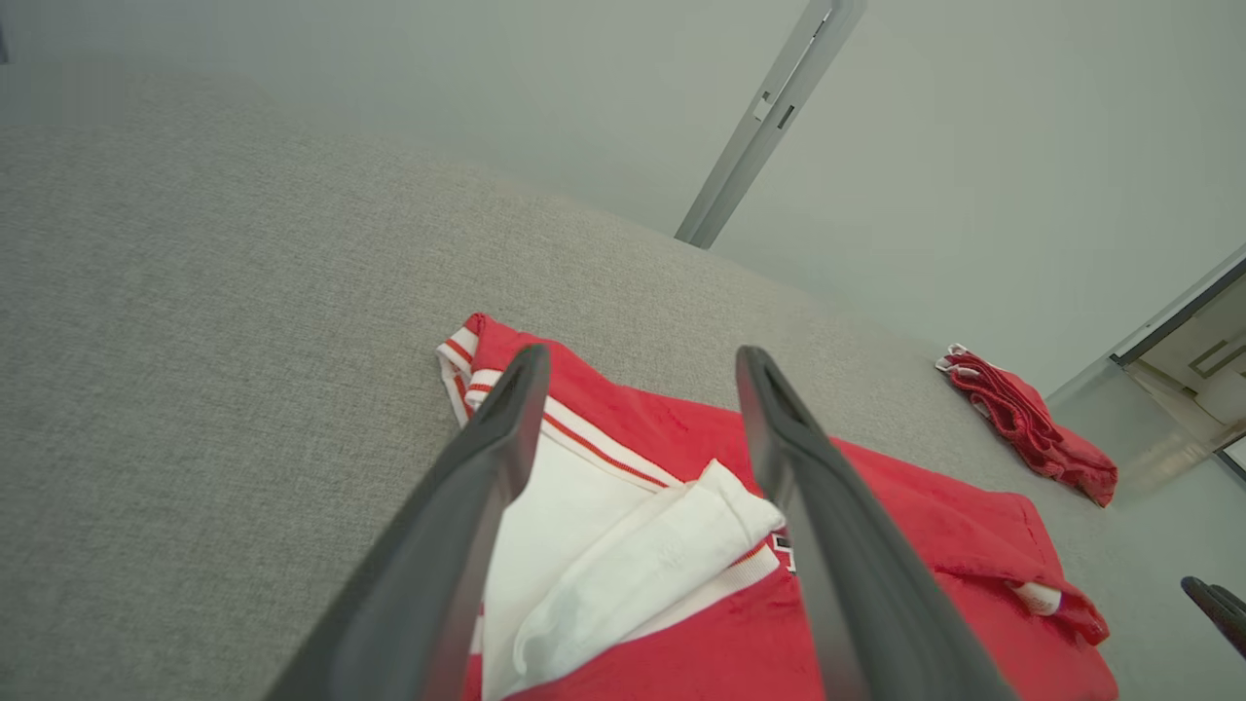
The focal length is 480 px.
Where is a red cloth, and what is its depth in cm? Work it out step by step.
Position in the image: (1062, 456)
Edges: (951, 353), (1110, 500)
Apparent span = √((1110 − 951)² + (500 − 353)²) = 217 px
Real span ≈ 21.2 cm
Distance from the camera = focal length × real span / apparent span = 480 × 21.2 / 217 = 46.9 cm
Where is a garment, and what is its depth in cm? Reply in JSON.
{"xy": [724, 645], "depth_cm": 19.0}
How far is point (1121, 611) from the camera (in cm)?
35.0
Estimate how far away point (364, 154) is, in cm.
34.5
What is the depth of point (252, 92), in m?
0.355
